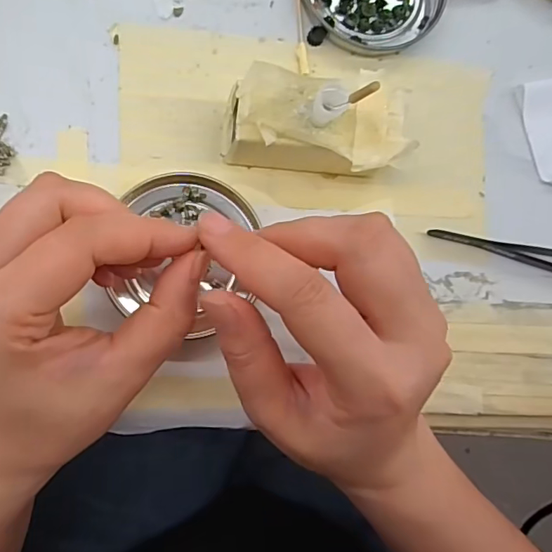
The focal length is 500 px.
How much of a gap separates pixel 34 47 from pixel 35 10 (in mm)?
20

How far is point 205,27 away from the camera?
0.871ft

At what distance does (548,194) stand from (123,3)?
9.75 inches

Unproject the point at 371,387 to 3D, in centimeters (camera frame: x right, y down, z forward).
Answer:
(2.8, 3.5, 16.3)

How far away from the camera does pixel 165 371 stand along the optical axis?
239mm

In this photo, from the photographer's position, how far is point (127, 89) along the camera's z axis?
252mm

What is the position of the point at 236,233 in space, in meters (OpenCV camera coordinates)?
(-0.015, -0.014, 0.170)

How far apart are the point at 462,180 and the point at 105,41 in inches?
7.94

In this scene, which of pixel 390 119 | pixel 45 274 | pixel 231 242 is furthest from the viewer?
pixel 390 119

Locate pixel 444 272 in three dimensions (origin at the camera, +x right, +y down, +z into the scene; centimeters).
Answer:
(8.5, -0.2, 27.7)

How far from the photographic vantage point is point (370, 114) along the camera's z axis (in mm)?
241

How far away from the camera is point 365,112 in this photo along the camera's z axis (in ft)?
0.79

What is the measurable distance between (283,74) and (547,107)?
6.17 inches

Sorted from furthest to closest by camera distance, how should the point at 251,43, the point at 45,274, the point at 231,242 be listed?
the point at 251,43 > the point at 231,242 > the point at 45,274

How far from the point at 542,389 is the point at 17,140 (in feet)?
0.97

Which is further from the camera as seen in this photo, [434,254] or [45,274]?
[434,254]

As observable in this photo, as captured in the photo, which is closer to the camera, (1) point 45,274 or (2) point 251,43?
(1) point 45,274

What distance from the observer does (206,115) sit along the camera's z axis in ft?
0.85

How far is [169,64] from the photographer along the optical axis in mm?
259

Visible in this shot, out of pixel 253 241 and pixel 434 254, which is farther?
pixel 434 254

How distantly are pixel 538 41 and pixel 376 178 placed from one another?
12.9 cm

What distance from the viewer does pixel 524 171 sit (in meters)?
0.29

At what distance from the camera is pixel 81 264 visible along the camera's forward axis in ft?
0.49
